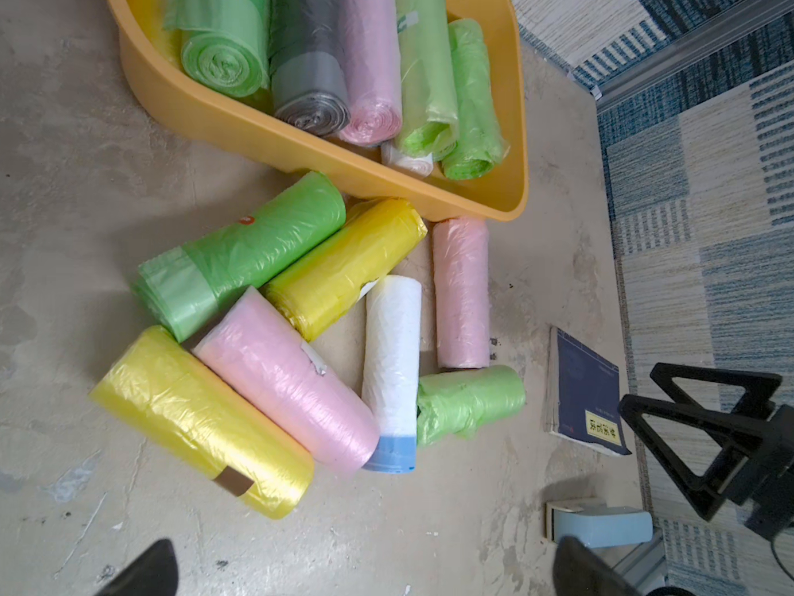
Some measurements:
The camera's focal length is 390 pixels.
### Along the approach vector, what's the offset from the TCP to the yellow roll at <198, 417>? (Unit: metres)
0.104m more.

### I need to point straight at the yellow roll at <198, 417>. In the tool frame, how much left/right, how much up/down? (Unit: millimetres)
Shift 90mm left and 42mm down.

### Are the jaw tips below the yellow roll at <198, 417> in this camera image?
Yes.

